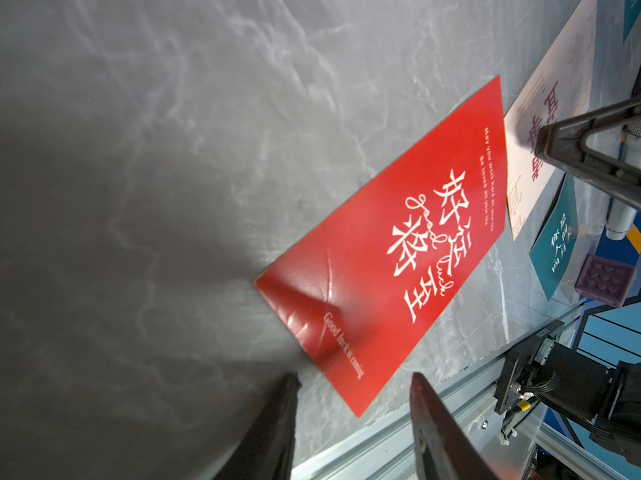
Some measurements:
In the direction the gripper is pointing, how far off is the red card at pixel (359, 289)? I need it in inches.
About 0.9in

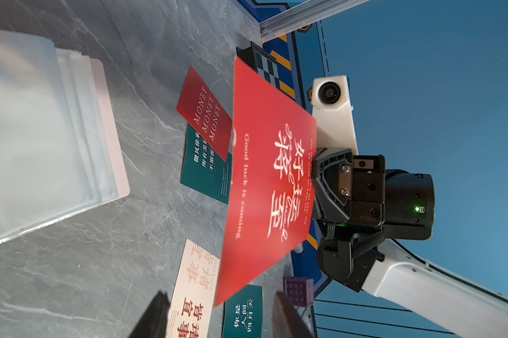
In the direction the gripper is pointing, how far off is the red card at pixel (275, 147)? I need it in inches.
About 2.6in

